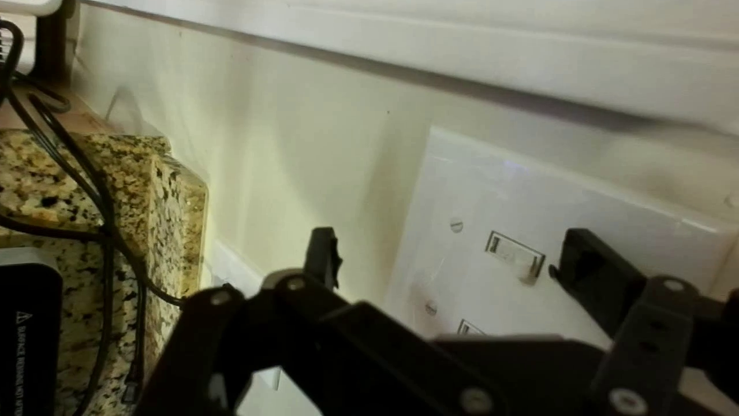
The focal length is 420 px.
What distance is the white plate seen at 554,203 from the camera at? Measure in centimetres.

16.6 cm.

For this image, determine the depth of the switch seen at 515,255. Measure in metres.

0.179 m.

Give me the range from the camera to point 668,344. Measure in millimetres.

86 mm.

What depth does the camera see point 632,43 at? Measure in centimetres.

13.7 cm.

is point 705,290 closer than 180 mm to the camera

Yes.

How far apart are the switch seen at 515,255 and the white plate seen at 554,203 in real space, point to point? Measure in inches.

1.1 in.

